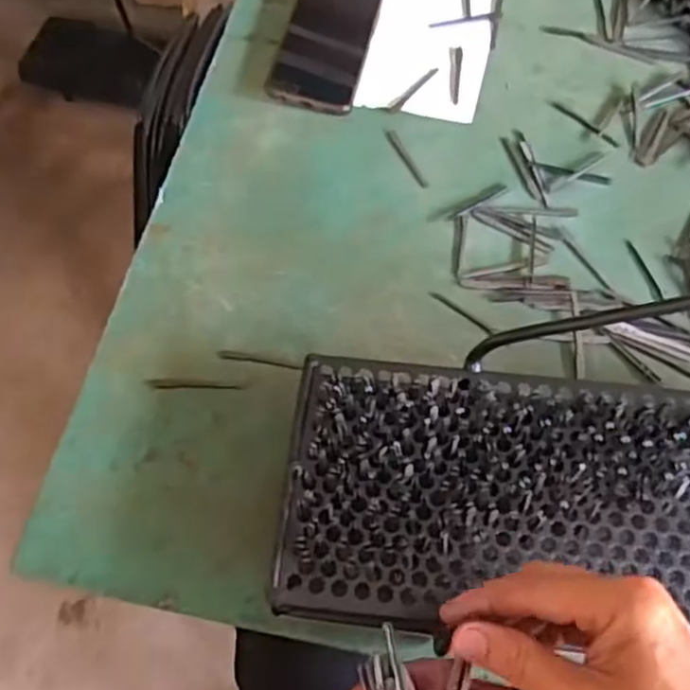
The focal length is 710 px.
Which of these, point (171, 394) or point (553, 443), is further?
point (171, 394)

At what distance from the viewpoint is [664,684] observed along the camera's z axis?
266 mm

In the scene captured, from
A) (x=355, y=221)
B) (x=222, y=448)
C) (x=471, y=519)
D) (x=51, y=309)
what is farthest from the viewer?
(x=51, y=309)

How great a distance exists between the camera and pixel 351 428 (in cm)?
40.2

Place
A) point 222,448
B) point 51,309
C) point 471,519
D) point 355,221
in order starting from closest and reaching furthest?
point 471,519
point 222,448
point 355,221
point 51,309

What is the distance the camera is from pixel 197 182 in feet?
1.908

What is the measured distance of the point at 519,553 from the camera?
1.228ft

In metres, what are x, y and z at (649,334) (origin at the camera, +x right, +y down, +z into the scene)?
(0.215, -0.007, 0.504)

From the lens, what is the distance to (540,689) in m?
0.287

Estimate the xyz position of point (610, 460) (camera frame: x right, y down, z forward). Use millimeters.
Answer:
(145, 63, 389)

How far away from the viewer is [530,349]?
1.651 ft

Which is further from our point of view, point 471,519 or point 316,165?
point 316,165

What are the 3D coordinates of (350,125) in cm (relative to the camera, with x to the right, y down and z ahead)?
(0.5, -18.6, 60.0)

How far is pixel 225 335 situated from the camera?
1.698ft

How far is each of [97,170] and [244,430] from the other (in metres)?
1.037

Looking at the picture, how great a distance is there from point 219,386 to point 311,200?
0.170 meters

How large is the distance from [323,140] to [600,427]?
0.331 meters

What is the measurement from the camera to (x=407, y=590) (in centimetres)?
36.7

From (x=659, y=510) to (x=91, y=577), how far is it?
0.332 m

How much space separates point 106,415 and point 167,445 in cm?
4.8

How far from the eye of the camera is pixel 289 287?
53.5 centimetres

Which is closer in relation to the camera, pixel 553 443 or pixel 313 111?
pixel 553 443

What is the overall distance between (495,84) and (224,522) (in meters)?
0.435
